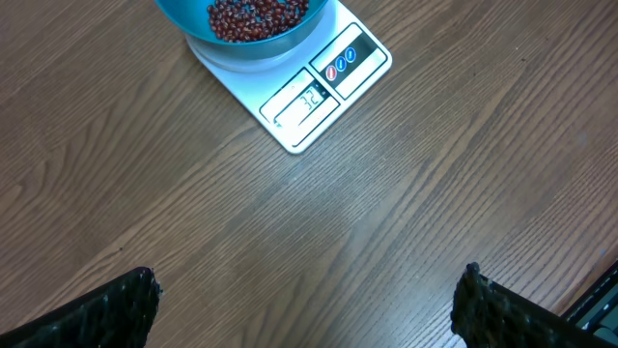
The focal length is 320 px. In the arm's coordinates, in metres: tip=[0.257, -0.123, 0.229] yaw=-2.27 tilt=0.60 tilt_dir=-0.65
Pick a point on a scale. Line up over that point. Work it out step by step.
Scale: at (296, 88)
Where the gripper would land: (316, 238)
Gap right in the image ≈ -0.021 m
Gap up in the image ≈ 0.156 m
Image right, in the arm's axes = (cos(yaw), sin(yaw)) = (cos(-2.27), sin(-2.27)) = (-0.644, -0.765)
Image up, in the arm's axes = (-sin(yaw), cos(yaw)) = (0.765, -0.644)
Move = gap right × image right + gap up × image up = -0.021 × (-0.644, -0.765) + 0.156 × (0.765, -0.644) = (0.133, -0.084) m
Goal = tip + move = (0.257, -0.123) + (0.133, -0.084) = (0.390, -0.207) m
Length of the move = √(0.133² + (-0.084)²) = 0.157 m
Lined up before the move (within 0.02 m)? 0.157 ≥ 0.02, so no
